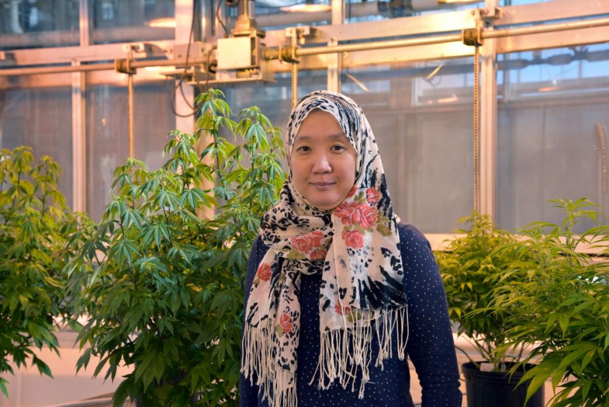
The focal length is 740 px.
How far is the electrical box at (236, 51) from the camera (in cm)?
391.2
